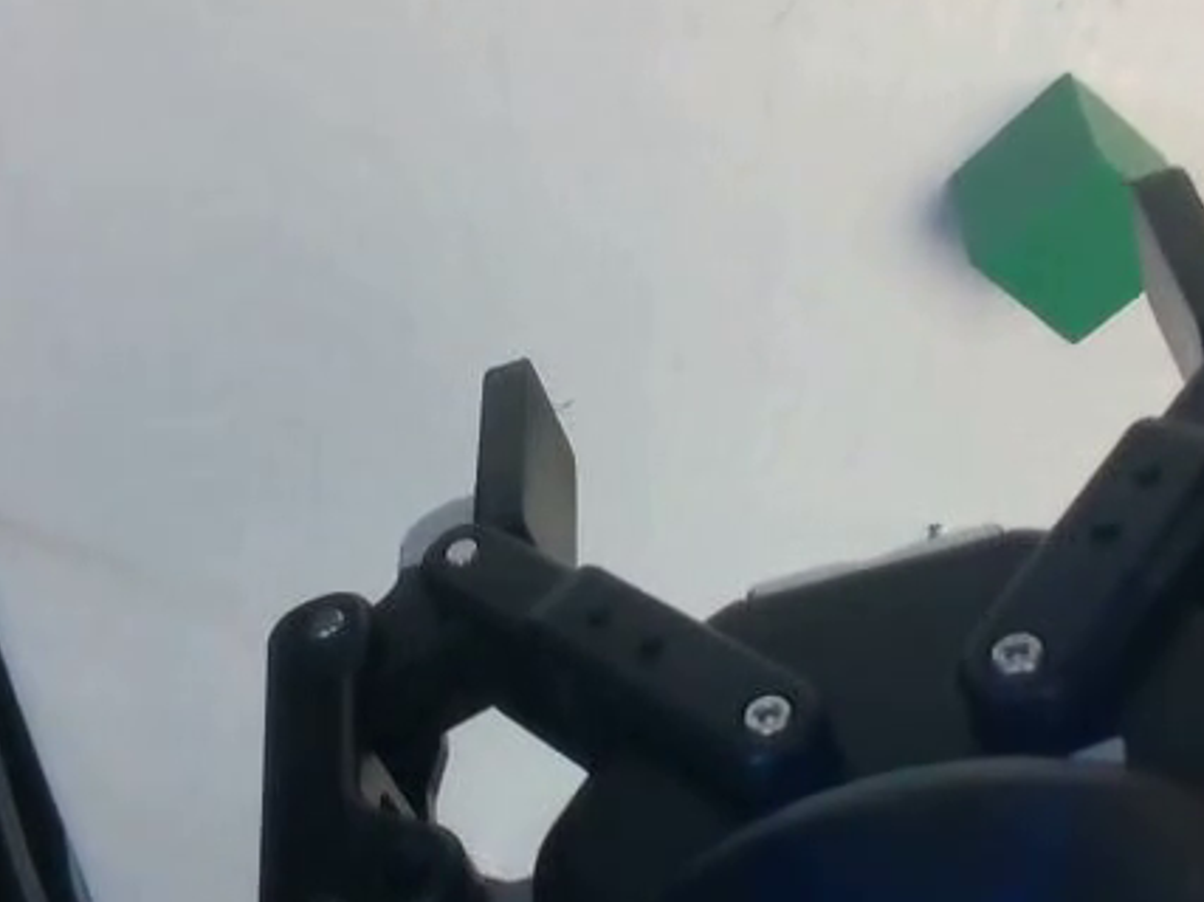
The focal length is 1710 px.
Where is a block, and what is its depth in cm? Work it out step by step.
Location: (1044, 201)
Edges: (995, 284), (1142, 137)
Size in the image = √((1142 − 995)² + (284 − 137)²) = 208 px
Real size ≈ 6.5 cm
Distance from the camera = focal length × real size / size in the image = 1710 × 6.5 / 208 = 53.4 cm
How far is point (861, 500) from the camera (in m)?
0.655
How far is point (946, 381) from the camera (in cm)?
61.5
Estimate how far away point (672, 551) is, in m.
0.674
